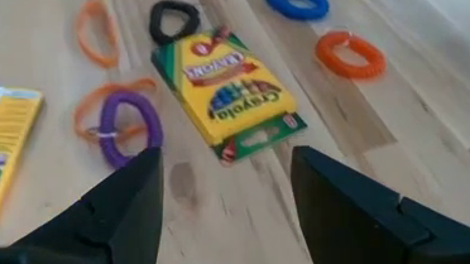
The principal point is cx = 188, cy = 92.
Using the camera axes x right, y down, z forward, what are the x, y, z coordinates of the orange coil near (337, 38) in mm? (119, -42, 348)
